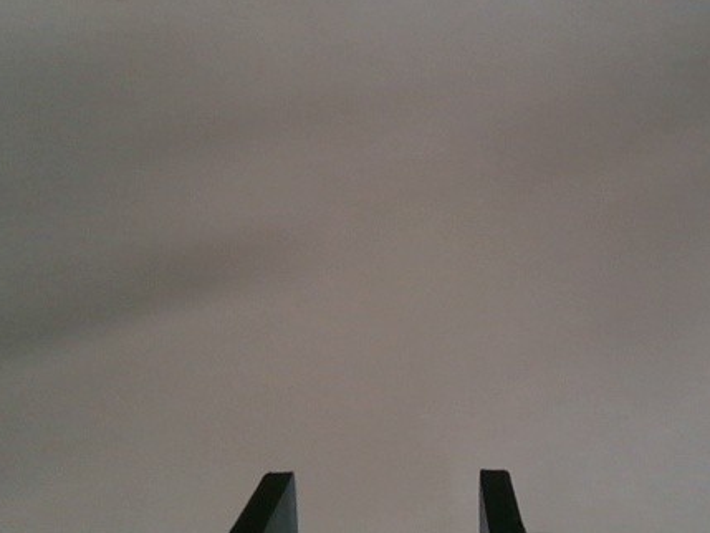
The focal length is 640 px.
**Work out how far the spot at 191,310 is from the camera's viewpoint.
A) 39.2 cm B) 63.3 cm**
A

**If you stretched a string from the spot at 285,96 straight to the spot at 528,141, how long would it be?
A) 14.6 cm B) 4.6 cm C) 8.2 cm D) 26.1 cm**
A

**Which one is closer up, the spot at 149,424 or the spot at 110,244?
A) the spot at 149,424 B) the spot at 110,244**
B

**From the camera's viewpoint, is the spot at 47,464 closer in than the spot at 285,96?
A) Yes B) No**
B

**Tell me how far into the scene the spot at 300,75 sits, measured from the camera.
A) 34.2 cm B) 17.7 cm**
A

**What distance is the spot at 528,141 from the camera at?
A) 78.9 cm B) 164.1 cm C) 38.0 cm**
C

